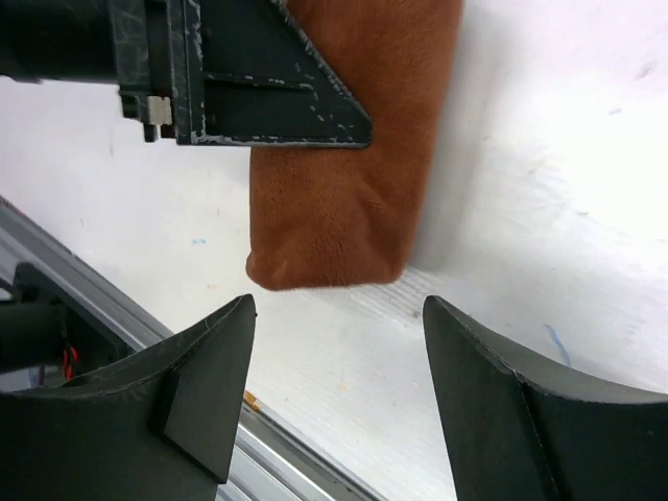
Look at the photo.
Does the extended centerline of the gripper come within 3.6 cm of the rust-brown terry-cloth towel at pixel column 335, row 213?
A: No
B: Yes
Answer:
B
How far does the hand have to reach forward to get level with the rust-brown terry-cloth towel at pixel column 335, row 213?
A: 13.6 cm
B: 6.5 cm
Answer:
B
